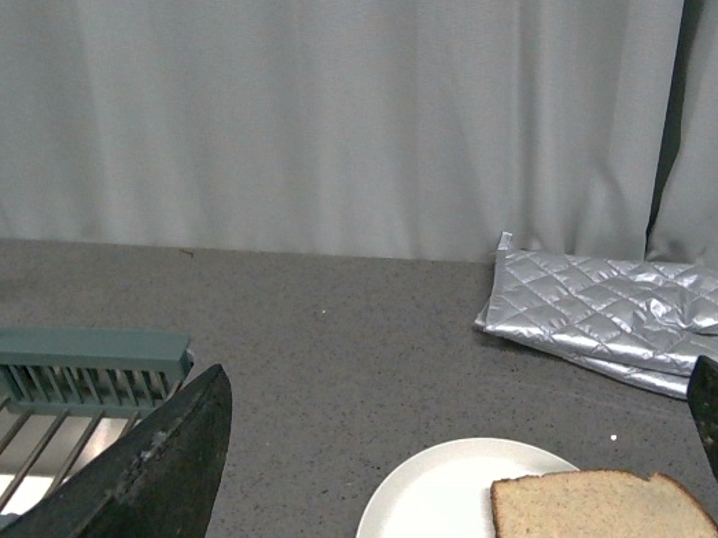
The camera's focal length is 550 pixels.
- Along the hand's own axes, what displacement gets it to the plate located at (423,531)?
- 0.5 cm to the right / 26.6 cm down / 15.4 cm forward
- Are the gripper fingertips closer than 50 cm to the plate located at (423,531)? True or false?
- True
